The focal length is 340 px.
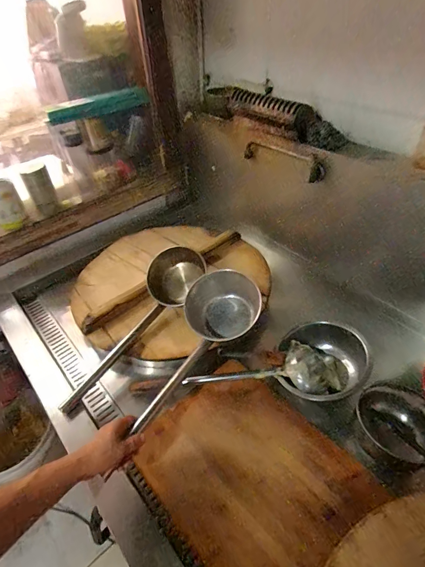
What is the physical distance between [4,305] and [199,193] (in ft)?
2.63

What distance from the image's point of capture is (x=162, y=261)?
97.8 cm

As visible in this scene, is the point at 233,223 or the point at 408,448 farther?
the point at 233,223

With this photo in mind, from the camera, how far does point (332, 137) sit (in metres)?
0.85

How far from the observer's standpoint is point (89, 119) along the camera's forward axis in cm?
112.5

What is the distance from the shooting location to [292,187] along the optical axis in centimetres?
100.3

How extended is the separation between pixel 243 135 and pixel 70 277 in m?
0.76

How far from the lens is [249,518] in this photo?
24.02 inches

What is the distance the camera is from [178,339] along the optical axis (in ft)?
2.80

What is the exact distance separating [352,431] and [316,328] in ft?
0.80

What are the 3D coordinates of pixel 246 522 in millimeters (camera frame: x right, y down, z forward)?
(61, 428, 606)

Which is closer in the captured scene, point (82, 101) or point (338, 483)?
point (338, 483)

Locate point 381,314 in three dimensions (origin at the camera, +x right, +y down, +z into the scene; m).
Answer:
(0.455, 0.083, 0.910)

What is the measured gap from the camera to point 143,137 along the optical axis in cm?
126.4

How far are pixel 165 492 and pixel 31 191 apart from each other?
1.01 m

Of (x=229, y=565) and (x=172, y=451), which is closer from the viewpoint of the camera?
(x=229, y=565)

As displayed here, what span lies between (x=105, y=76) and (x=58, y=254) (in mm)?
696

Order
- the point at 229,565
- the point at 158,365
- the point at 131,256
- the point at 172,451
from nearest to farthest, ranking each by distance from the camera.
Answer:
the point at 229,565 < the point at 172,451 < the point at 158,365 < the point at 131,256

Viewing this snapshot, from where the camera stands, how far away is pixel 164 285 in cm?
100.2

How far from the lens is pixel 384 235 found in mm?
865

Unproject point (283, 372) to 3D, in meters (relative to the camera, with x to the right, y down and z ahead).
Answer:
(0.158, 0.196, 0.749)

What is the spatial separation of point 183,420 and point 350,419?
34.7 centimetres

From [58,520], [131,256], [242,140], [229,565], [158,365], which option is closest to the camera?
[229,565]
